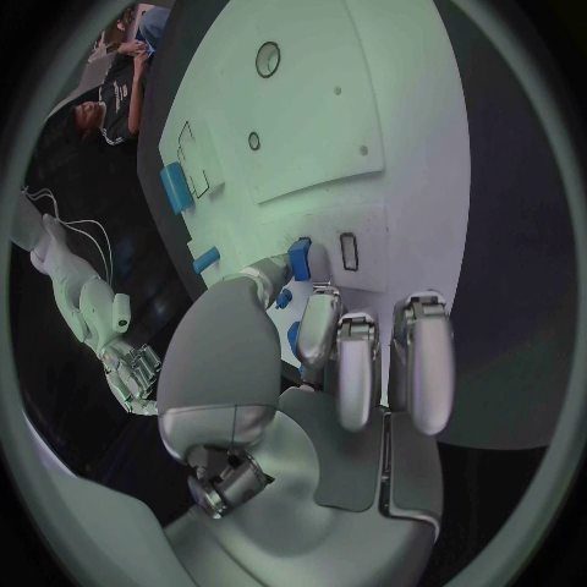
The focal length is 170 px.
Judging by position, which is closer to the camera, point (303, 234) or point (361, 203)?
point (361, 203)

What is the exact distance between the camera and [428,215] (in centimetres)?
8.3

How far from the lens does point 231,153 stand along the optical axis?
0.132 metres

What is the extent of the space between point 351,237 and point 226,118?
0.469ft

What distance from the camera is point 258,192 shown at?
0.133 m

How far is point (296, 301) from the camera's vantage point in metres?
0.191

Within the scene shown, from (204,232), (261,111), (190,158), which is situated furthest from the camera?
(204,232)

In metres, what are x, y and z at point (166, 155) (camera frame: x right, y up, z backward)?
(-0.208, 0.178, -0.185)

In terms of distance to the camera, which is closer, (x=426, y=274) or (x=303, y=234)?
(x=426, y=274)

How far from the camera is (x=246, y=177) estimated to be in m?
0.133

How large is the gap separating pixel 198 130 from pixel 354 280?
194mm

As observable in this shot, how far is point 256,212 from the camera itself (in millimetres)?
152

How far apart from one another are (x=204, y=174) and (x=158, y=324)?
0.942m

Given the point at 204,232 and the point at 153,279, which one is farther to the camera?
the point at 153,279

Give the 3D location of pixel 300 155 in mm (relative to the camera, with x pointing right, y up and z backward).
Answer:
(3, 77, -101)

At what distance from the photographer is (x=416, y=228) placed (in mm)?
91

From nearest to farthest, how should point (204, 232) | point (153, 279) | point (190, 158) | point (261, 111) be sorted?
point (261, 111), point (190, 158), point (204, 232), point (153, 279)

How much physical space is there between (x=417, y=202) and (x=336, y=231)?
0.059 meters

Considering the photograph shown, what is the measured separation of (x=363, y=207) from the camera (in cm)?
10.1

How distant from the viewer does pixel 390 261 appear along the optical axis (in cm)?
11.0

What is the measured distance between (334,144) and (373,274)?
0.256ft

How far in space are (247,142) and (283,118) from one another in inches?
1.53

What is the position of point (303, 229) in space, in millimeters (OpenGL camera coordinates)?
(6, 42, -131)
